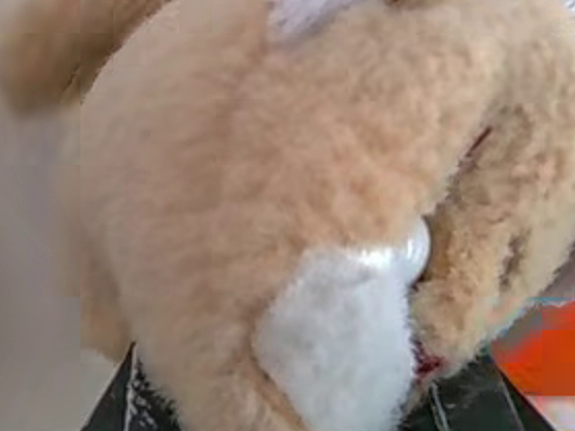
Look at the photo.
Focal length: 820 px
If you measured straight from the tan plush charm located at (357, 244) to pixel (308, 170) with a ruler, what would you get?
Approximately 7 mm
